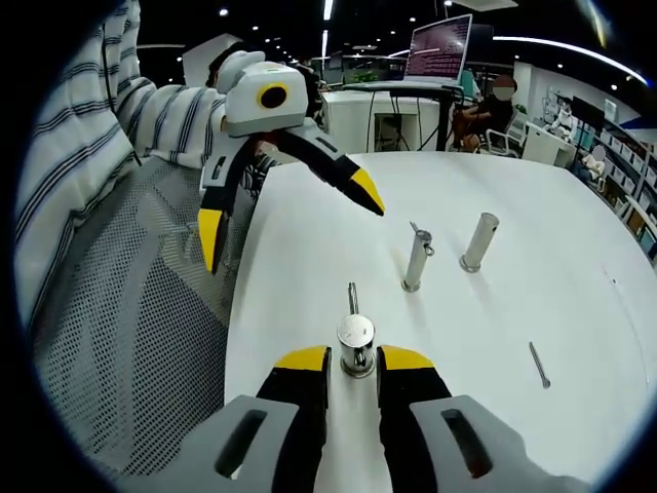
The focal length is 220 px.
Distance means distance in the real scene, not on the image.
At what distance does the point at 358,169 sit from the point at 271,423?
0.206 m

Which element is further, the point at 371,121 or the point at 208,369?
the point at 371,121

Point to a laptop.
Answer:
(440, 49)

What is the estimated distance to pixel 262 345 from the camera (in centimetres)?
16.5

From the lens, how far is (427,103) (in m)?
1.401

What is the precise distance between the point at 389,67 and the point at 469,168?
16.819 ft

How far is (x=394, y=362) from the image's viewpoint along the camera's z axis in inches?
3.50

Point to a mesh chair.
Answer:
[155, 309]

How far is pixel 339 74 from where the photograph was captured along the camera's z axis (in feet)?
12.068

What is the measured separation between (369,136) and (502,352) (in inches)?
79.58

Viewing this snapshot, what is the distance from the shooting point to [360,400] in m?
0.130

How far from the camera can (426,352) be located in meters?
0.152

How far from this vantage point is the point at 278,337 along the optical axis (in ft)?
0.560

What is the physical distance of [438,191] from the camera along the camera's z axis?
32.4cm

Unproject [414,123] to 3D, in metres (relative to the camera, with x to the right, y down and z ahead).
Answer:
(0.679, -1.210, 1.720)

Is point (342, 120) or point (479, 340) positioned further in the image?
point (342, 120)

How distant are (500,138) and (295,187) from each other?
7.378ft

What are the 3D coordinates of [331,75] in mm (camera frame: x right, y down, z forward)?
(-253, -3952, 3689)

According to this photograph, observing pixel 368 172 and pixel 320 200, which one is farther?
pixel 368 172
